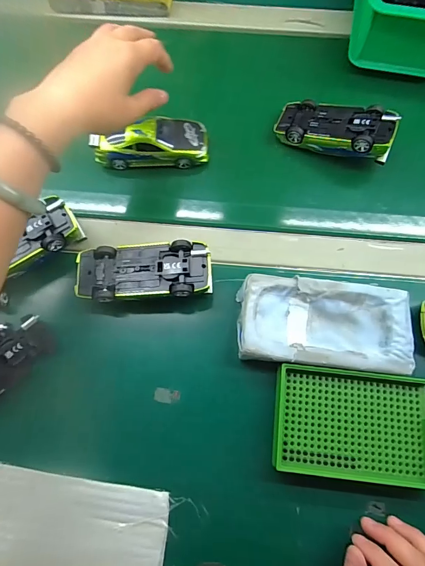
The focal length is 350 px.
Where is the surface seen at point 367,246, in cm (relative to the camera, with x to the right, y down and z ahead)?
(17.0, -4.0, 38.7)

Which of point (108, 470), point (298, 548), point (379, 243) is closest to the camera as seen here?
point (298, 548)

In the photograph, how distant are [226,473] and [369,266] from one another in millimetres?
258

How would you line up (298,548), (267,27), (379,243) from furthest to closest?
(267,27), (379,243), (298,548)

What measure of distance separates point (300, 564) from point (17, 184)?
381mm

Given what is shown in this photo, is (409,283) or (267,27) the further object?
(267,27)

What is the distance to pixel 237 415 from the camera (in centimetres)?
34.2

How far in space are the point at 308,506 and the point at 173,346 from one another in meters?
0.19

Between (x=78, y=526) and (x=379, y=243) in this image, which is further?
(x=379, y=243)

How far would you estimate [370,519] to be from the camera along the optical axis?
296mm

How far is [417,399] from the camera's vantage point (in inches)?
12.87

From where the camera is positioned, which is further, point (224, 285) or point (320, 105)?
point (320, 105)

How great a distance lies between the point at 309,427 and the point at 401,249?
0.701 feet

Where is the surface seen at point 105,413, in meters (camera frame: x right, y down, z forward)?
(-0.109, 0.134, 0.361)

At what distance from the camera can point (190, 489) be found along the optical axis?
1.066 feet

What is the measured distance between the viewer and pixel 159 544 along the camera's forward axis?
0.30m

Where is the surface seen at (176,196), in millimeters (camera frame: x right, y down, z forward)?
(-54, -129, 529)

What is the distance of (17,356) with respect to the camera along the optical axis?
0.34m

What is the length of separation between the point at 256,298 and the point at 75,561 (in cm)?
27.2

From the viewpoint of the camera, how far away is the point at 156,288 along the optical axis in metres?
0.34

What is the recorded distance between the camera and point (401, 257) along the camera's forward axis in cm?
38.5

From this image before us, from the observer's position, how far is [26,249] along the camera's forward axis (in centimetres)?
34.8

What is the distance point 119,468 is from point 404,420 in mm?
270
